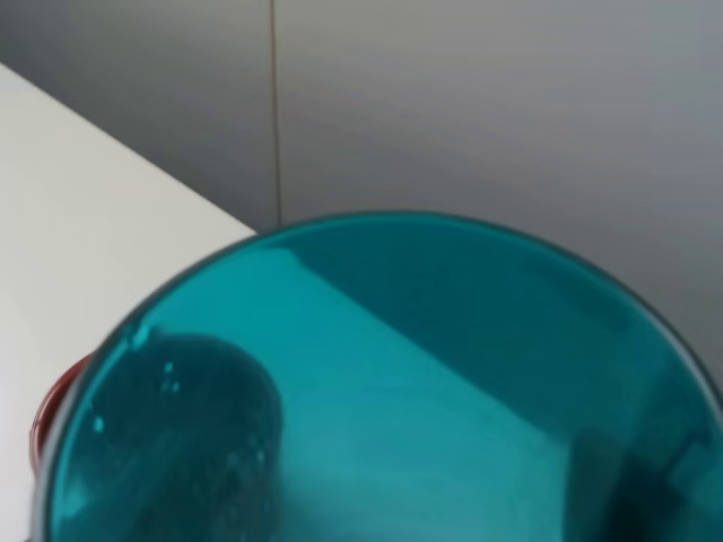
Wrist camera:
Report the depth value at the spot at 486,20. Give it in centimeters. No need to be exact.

Roughly 40 centimeters from the viewpoint.

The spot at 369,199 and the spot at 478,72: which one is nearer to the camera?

That's the spot at 478,72.

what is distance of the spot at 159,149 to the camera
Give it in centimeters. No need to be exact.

The depth is 63 centimeters.

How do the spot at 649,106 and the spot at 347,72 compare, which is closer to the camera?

Closer: the spot at 649,106

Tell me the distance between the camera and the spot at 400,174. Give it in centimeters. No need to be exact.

Maybe 50 centimeters.

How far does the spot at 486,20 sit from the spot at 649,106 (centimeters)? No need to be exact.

roughly 10 centimeters

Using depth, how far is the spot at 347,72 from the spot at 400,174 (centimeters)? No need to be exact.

It's about 8 centimeters.

